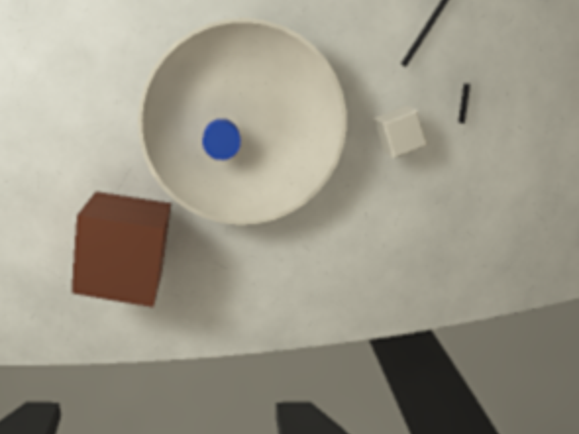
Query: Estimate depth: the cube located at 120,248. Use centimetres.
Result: Its depth is about 36.8 cm.
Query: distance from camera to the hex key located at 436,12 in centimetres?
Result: 39.7 cm.
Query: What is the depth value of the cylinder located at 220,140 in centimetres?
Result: The cylinder located at 220,140 sits about 38.8 cm away.
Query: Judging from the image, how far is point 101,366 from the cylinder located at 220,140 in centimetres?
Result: Close to 110.3 cm.
